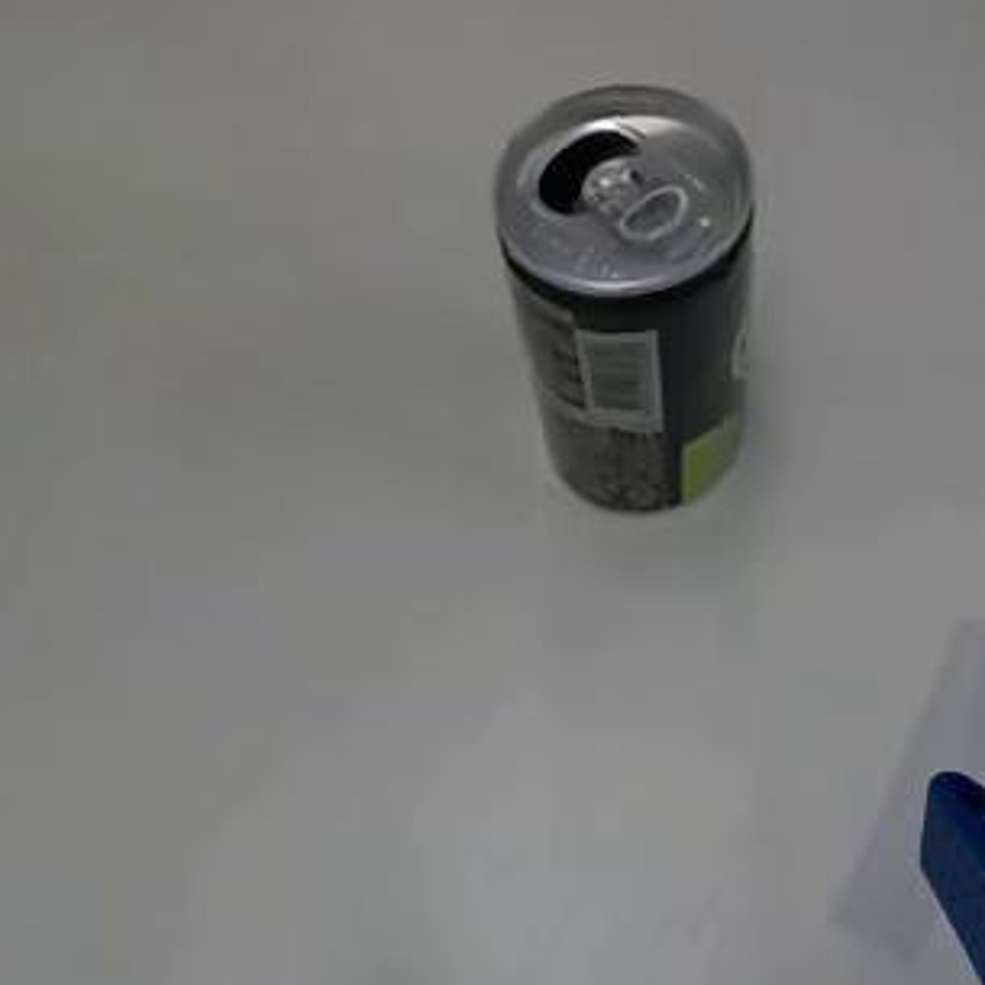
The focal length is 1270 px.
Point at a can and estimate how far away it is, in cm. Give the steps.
Pixel: (628, 301)
Edges: (511, 298), (747, 298)
Apparent span = 747 - 511 = 236 px
True span ≈ 4.8 cm
Distance from the camera = focal length · true span / apparent span = 1270 · 4.8 / 236 = 25.8 cm
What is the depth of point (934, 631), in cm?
29.9
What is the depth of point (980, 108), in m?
0.365
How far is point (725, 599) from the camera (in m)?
0.311
